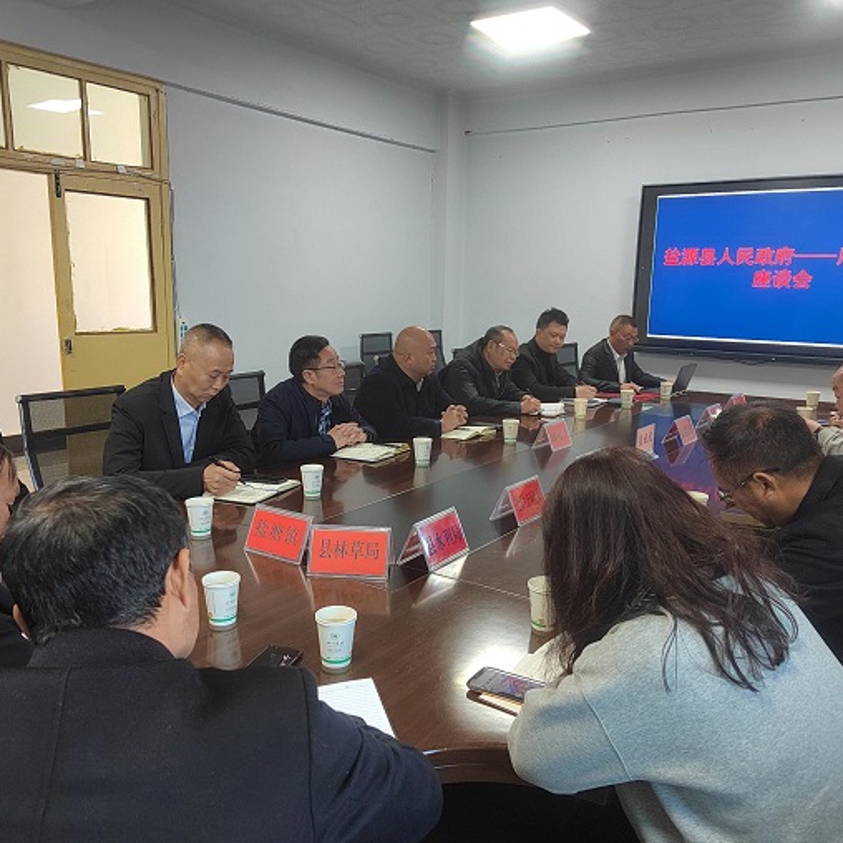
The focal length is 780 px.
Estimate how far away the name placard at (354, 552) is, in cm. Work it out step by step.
Opposite edges: (308, 550), (390, 554)
Real size ≈ 20.4 cm
Size in pixels = sqrt((390 - 308)^2 + (554 - 550)^2) = 82 px
Distance from the camera = focal length * real size / size in pixels = 780 * 20.4 / 82 = 194.0 cm
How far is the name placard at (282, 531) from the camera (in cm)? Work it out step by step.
Opposite edges: (248, 527), (308, 542)
Real size ≈ 16.2 cm
Size in pixels = sqrt((308 - 248)^2 + (542 - 527)^2) = 62 px
Distance from the camera = focal length * real size / size in pixels = 780 * 16.2 / 62 = 203.8 cm
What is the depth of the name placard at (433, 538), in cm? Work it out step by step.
Opposite edges: (396, 563), (464, 533)
Real size ≈ 19.4 cm
Size in pixels = sqrt((464 - 396)^2 + (563 - 533)^2) = 74 px
Distance from the camera = focal length * real size / size in pixels = 780 * 19.4 / 74 = 204.5 cm
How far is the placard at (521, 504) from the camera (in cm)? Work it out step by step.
Opposite edges: (495, 505), (543, 505)
Real size ≈ 15.0 cm
Size in pixels = 543 - 495 = 48 px
Distance from the camera = focal length * real size / size in pixels = 780 * 15.0 / 48 = 243.8 cm
